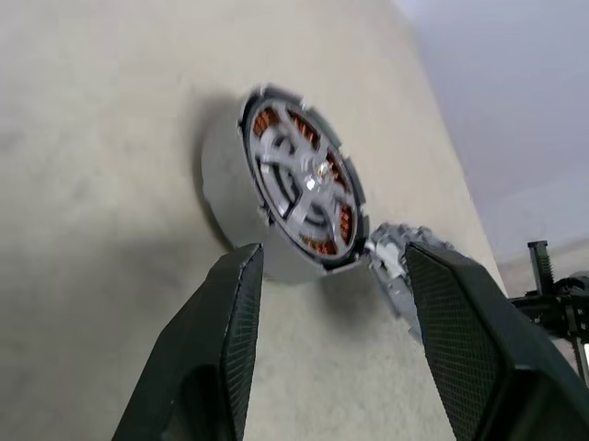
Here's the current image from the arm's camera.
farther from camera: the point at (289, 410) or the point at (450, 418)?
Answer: The point at (289, 410)
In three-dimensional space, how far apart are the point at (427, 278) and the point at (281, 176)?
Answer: ~2.2in
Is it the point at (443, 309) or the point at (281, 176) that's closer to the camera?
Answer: The point at (443, 309)
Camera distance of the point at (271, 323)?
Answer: ~4.5in
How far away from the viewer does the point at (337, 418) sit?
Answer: ~5.0in
